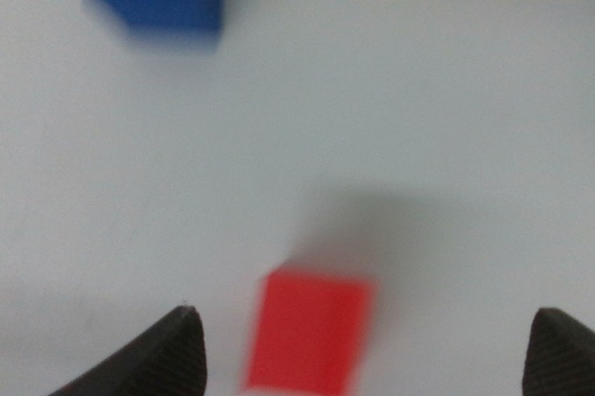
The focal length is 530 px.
Prompt: how far ahead of the gripper tips is the blue cube seen at 162,18 along its axis
Reply in plain English.
Response: 17.9 cm in the pointing direction.

Prompt: Aligning with the blue cube seen at 162,18. Lateral correction? Vertical correction? Reply in plain English.
Response: Jog 9.4 cm to the left and 6.8 cm up.

